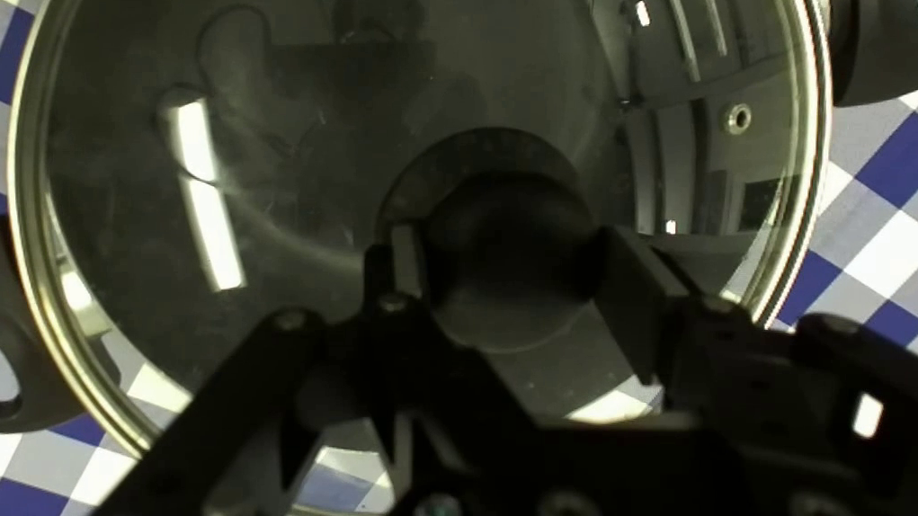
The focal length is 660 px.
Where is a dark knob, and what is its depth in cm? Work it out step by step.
Position in the image: (508, 272)
Opposite edges: (508, 171), (508, 351)
Span in the image = 351 - 171 = 180 px
Physical span: about 4.5 cm
Depth = focal length * physical span / span in the image = 660 * 4.5 / 180 = 16.5 cm
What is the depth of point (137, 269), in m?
0.191
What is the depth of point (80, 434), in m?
0.388
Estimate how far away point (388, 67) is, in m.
0.192
